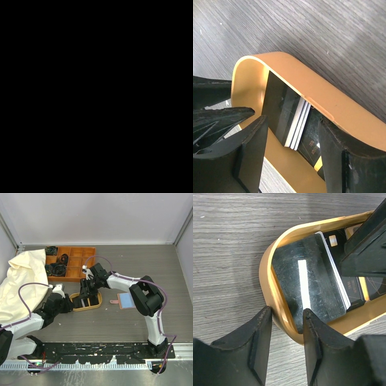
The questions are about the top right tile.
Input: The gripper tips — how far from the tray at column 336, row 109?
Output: 43 mm.
